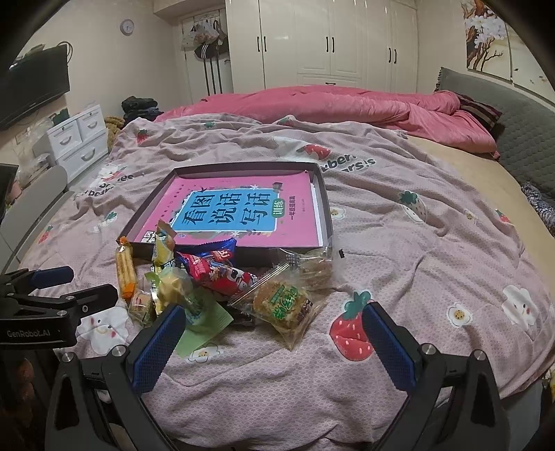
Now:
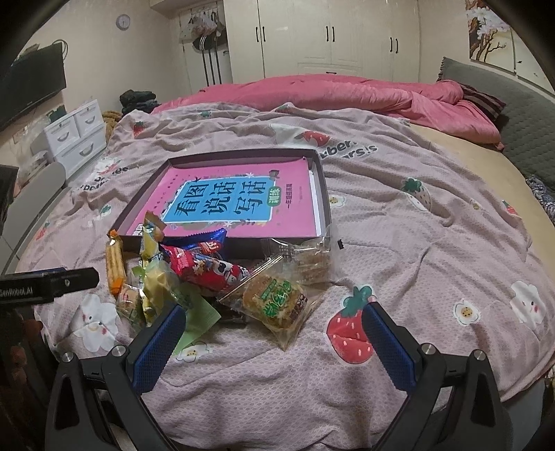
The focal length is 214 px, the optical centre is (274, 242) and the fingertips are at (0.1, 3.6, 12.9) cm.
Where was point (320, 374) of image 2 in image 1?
[324, 371]
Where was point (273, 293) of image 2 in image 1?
[282, 298]
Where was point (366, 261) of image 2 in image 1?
[365, 268]
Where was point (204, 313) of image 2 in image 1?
[216, 316]
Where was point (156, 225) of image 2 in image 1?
[167, 233]
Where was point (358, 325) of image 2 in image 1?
[359, 327]
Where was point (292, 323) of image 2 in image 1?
[299, 324]
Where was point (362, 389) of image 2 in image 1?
[363, 384]
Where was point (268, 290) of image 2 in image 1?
[277, 295]
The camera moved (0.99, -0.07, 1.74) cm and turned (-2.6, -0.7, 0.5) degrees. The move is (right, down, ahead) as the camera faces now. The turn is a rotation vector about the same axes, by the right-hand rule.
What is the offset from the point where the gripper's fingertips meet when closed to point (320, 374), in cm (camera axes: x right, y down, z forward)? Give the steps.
In image 1: (324, 371)
Lens distortion: significant, but it mostly cancels in the depth
With the camera's turn undone = (324, 371) rotated by (2.6, 0.7, -0.5) degrees = (327, 358)
Parallax in y = 358 − 374 = -16 px
Pixels from centre = 358 − 242 = 116 px
Depth = (focal length × move down − pixels from centre × move ahead) ÷ parallax = (214 × (-0.07) − 116 × 1.74) ÷ (-16) = (-14.98 − 201.84) ÷ (-16) = -216.82 ÷ (-16) = 13.6 cm
Right of the camera ≈ 3.4 cm
Down from the camera ≈ 9.9 cm
From the fingertips = (right, down, depth) − fingertips = (3.4, 9.9, 13.6) − (0.1, 3.6, 12.9) = (3.3, 6.3, 0.7) cm
Between the fingers? no
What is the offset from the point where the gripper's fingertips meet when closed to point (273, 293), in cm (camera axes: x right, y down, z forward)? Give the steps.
In image 1: (282, 298)
Lens distortion: small
With the camera's turn undone = (282, 298) rotated by (2.6, 0.7, -0.5) degrees = (285, 288)
Parallax in x = 285 − 273 = 12 px
Pixels from centre = 285 − 274 = 11 px
Depth = (focal length × move right − pixels from centre × move ahead) ÷ parallax = (214 × 0.99 − 11 × 1.74) ÷ 12 = (211.86 − 19.14) ÷ 12 = 192.72 ÷ 12 = 16.1 cm
Right of the camera = (x − centre x) × depth ÷ focal length = (273 − 274) × 16.1 ÷ 214 = -0.1 cm
Down from the camera = (y − centre y) × depth ÷ focal length = (293 − 242) × 16.1 ÷ 214 = 3.8 cm
From the fingertips = (right, down, depth) − fingertips = (-0.1, 3.8, 16.1) − (0.1, 3.6, 12.9) = (-0.2, 0.2, 3.2) cm
Between the fingers? no
